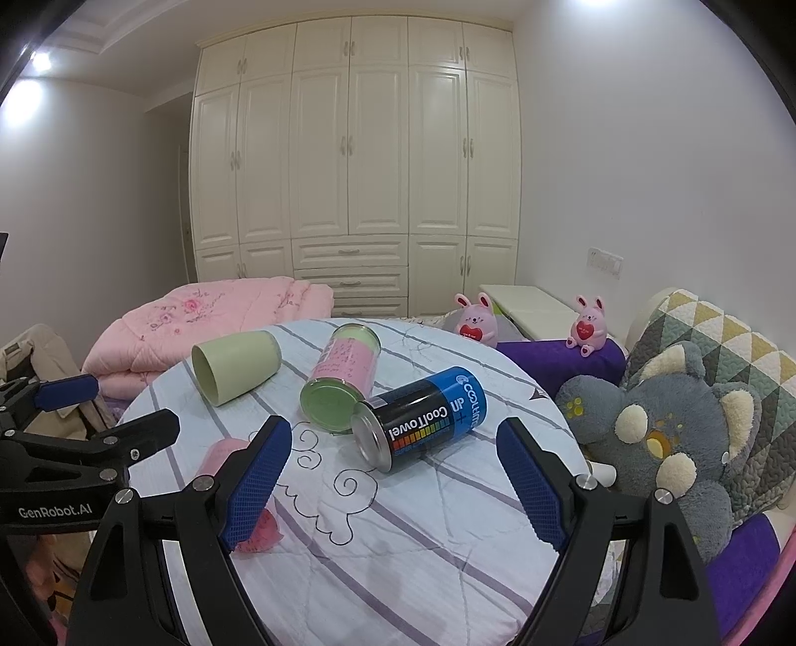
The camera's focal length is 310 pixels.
1. Tell me how wide the pink-labelled can at 341,380 is. Tell me briefly.
My estimate is 6.0 centimeters.
2. Please identify which of the pale green cup at 233,364 and the wardrobe at 354,151 is nearest the camera. Tell me briefly.
It's the pale green cup.
